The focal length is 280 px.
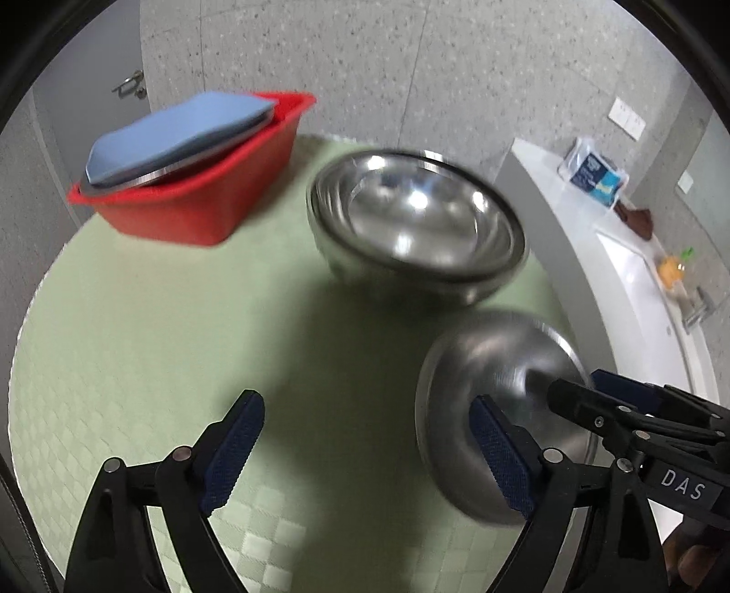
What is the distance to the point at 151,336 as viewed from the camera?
19.3cm

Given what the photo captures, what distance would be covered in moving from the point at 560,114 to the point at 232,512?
104.5cm

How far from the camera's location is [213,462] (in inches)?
2.63

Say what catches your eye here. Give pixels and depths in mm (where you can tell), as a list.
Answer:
- smaller steel bowl [450,403]
- round green table [159,342]: 192 mm
- handle [130,86]
- red tub [196,200]: 174 mm
- white counter [593,237]: 481 mm
- blue plate [182,132]

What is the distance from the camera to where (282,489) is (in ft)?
0.506

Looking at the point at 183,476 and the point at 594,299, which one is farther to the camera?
the point at 594,299

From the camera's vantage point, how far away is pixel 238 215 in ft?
0.804

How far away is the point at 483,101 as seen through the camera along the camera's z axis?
0.572m

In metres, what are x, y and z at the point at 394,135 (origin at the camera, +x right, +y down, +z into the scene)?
(0.094, -0.524, 0.709)

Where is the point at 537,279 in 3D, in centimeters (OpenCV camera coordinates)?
(19.5, -4.3, 27.8)

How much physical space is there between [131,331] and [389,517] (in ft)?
0.813

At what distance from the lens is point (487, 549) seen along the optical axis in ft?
0.460

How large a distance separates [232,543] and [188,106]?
41.7 cm

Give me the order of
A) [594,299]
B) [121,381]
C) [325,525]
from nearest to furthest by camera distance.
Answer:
[325,525] < [121,381] < [594,299]

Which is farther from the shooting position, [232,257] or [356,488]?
[232,257]

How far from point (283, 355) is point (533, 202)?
2.195ft

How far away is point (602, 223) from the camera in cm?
54.3

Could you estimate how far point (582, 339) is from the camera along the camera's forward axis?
0.398 m
